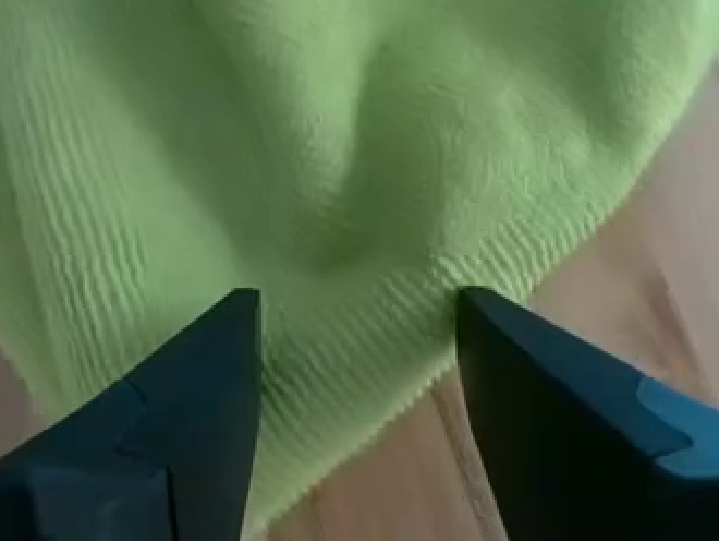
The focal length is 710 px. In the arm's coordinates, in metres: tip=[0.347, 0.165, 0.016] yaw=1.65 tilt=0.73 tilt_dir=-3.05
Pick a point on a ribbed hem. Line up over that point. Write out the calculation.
Ribbed hem: pixel (349, 361)
Spot straight below the gripper: (361, 322)
Error right in the image ≈ -0.002 m
Error up in the image ≈ -0.006 m
Image right, in the arm's axes = (cos(yaw), sin(yaw)) = (cos(1.65), sin(1.65)) = (-0.079, 0.997)
Image up, in the arm's axes = (-sin(yaw), cos(yaw)) = (-0.997, -0.079)
Move = error right × image right + error up × image up = -0.002 × (-0.079, 0.997) + (-0.006) × (-0.997, -0.079) = (0.006, -0.002) m
New position = tip + move = (0.347, 0.165) + (0.006, -0.002) = (0.353, 0.163) m
Length of the move = √(0.006² + (-0.002)²) = 0.006 m
Lined up to begin with (within 0.02 m)? 0.006 < 0.02, so yes
